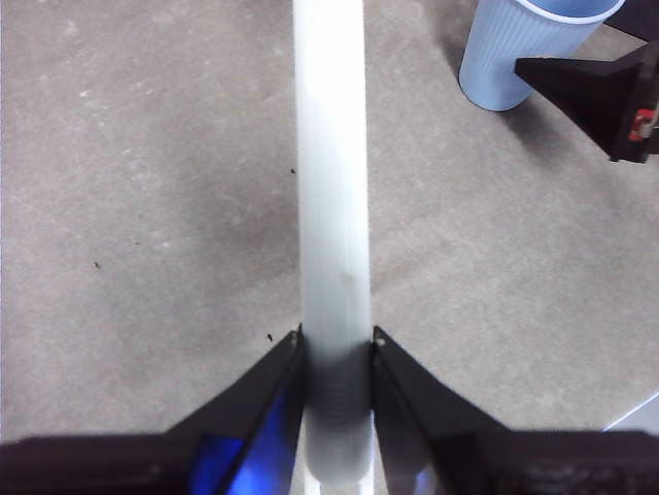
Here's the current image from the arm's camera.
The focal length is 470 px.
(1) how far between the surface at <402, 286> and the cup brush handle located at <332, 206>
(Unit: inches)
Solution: The direct distance between the surface at <402, 286> and the cup brush handle located at <332, 206> works out to 8.4 inches.
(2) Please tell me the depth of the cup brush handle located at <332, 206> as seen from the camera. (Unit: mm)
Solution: The range from the camera to the cup brush handle located at <332, 206> is 115 millimeters.
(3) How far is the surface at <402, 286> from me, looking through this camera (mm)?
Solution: From the viewpoint of this photo, the surface at <402, 286> is 321 millimeters away.
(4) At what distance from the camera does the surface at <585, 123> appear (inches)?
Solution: The estimated depth of the surface at <585, 123> from the camera is 11.4 inches.
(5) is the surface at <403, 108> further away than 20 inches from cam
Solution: no
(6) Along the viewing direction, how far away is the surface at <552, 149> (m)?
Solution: The surface at <552, 149> appears at a camera distance of 0.365 meters.
